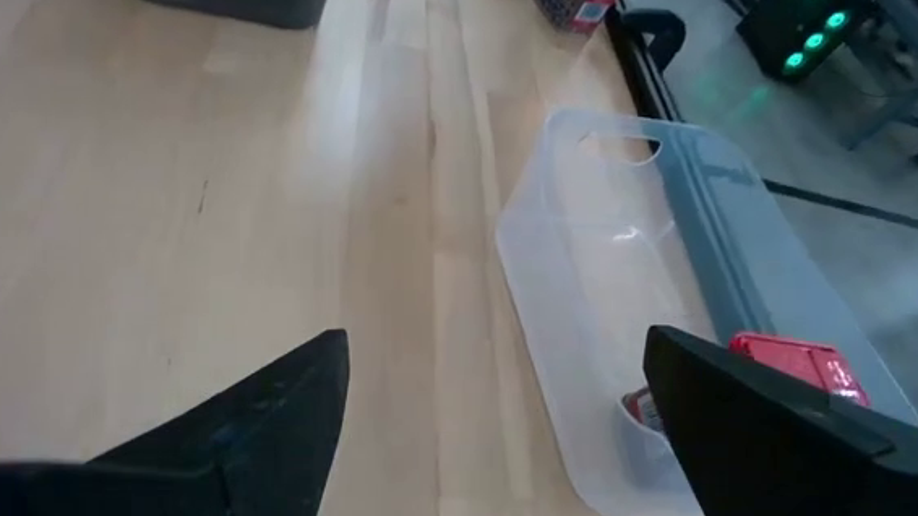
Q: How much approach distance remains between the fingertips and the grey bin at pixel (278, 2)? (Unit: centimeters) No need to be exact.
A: The grey bin at pixel (278, 2): 28 cm.
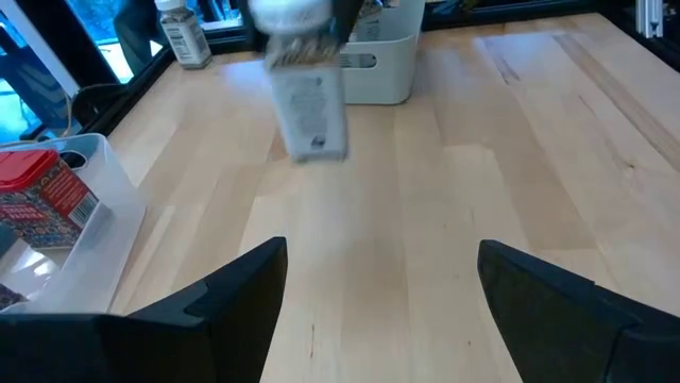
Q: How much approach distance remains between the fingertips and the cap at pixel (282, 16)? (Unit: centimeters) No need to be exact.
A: The cap at pixel (282, 16): 9 cm.
